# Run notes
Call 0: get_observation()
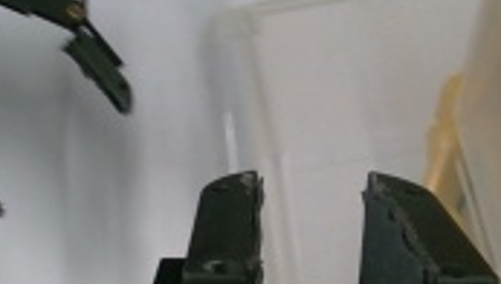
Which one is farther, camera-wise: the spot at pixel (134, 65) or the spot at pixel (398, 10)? the spot at pixel (134, 65)
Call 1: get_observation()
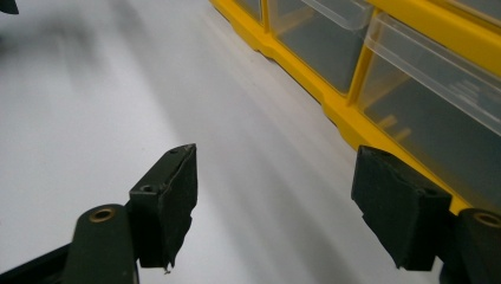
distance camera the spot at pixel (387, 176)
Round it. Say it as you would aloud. eight centimetres
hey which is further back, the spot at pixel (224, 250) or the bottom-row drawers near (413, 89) the spot at pixel (224, 250)
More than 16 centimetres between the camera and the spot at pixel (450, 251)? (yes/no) no
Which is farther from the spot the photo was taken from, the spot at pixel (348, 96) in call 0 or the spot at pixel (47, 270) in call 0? the spot at pixel (47, 270) in call 0
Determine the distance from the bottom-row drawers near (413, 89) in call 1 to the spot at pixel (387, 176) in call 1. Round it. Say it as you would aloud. ten centimetres
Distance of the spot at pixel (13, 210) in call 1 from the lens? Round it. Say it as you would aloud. twenty-three centimetres
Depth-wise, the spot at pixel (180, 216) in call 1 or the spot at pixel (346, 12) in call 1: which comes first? the spot at pixel (180, 216) in call 1
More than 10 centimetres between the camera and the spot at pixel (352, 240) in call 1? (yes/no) yes
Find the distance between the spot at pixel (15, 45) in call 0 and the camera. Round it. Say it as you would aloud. forty-three centimetres
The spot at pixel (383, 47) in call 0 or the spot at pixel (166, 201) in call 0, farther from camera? the spot at pixel (166, 201) in call 0
